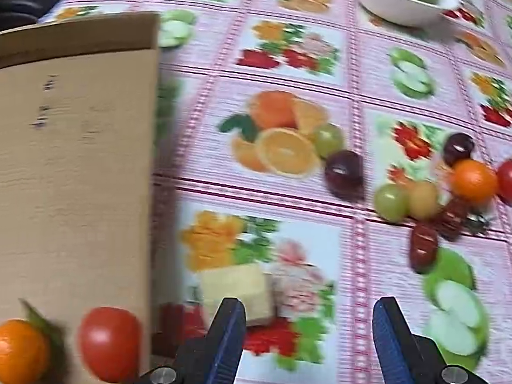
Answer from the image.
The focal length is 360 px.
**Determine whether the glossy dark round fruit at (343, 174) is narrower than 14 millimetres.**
No.

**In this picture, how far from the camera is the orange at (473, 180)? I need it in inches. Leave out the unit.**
9.2

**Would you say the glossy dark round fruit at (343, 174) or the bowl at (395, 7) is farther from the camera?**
bowl

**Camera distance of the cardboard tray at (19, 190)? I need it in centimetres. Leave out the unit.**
18.0

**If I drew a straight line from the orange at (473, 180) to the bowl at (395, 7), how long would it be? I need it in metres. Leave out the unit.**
0.251

